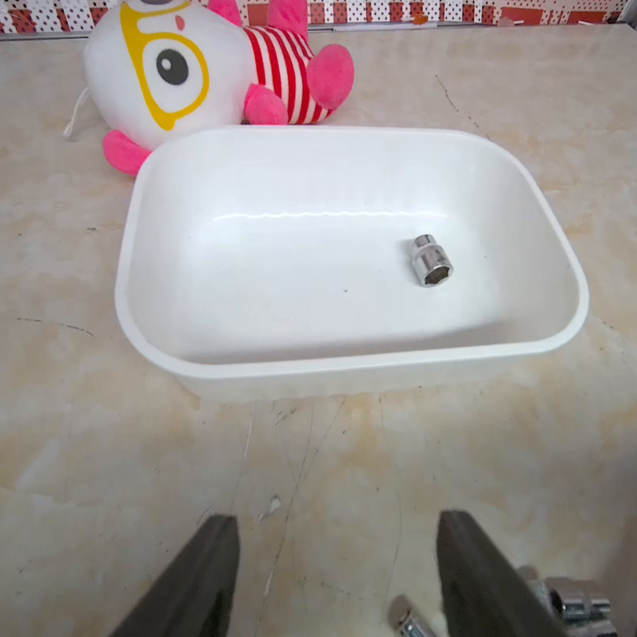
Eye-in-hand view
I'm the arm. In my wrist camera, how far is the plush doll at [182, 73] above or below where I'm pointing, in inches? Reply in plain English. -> The up/down move of the end effector in its own frame that lines it up with the plush doll is 3.9 in up.
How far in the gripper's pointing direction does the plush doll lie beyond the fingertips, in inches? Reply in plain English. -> In the pointing direction, the distance still to close between the jaws and the plush doll is 9.9 in.
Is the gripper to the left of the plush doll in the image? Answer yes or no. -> no
